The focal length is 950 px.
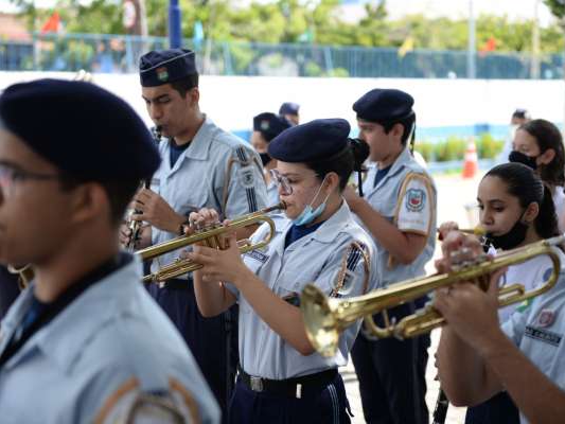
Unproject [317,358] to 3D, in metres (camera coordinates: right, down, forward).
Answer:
(0.13, 0.55, 3.52)

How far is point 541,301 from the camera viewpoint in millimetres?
2855

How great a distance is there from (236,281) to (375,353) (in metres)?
1.94

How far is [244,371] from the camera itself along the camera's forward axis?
365cm

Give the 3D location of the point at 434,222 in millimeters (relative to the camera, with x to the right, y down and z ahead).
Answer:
(833, 55, 5210)

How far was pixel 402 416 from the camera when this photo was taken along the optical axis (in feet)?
16.8

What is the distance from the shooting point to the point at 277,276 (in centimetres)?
363

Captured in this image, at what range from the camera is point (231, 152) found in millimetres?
4781

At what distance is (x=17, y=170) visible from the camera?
1793 mm

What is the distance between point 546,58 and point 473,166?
26.1 feet

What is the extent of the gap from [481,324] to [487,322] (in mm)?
15

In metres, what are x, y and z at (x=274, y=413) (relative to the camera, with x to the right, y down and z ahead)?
(-0.03, 0.75, 3.54)

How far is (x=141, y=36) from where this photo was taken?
2417cm

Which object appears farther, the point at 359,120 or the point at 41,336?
the point at 359,120

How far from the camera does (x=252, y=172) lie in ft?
15.7

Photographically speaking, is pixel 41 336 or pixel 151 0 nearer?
pixel 41 336

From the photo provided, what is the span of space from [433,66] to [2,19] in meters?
43.6

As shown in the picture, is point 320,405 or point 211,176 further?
point 211,176

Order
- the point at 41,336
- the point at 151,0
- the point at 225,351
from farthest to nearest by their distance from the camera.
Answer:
the point at 151,0, the point at 225,351, the point at 41,336

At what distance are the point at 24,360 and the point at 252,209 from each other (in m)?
2.99

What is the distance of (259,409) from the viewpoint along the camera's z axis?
11.7ft

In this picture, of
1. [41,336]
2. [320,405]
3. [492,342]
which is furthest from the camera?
[320,405]

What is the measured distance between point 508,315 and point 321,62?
2112cm
